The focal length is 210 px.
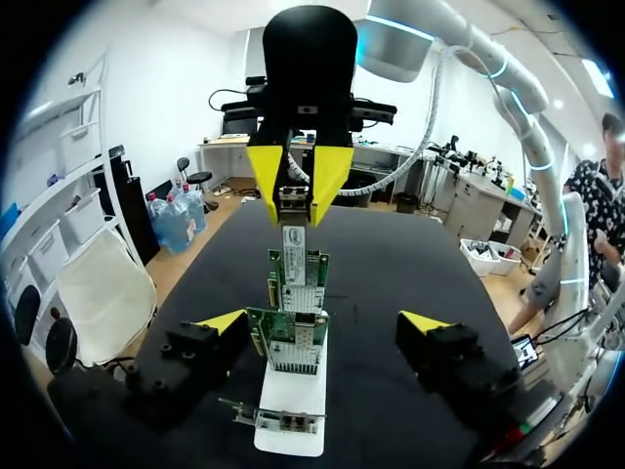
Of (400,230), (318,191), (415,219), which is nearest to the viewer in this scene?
(318,191)

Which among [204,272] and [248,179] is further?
[248,179]

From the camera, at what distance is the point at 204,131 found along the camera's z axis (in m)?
2.230

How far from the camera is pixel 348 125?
0.481 feet

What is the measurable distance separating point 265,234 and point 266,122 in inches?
14.69

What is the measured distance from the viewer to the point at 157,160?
5.142 ft

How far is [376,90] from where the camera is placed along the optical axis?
7.203 feet

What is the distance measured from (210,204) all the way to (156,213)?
0.879m

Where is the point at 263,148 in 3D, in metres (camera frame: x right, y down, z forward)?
(-0.044, -0.068, 0.140)

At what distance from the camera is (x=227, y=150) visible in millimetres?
2849

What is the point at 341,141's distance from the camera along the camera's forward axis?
0.454 ft

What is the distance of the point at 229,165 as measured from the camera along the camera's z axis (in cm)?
302.8

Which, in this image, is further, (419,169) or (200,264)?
(419,169)

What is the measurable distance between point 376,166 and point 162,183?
2694 mm

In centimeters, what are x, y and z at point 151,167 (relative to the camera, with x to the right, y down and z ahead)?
(-178.8, -75.0, 150.8)

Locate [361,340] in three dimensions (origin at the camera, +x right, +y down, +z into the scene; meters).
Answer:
(0.061, 0.155, 0.283)

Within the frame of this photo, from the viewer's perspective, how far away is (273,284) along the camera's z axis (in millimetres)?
240

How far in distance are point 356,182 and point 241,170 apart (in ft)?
6.228

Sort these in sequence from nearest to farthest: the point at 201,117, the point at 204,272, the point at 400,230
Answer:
the point at 204,272
the point at 400,230
the point at 201,117

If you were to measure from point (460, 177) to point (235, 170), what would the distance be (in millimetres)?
3198

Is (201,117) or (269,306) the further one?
(201,117)

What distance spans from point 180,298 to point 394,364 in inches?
14.92

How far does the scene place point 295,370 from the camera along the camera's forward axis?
0.697ft
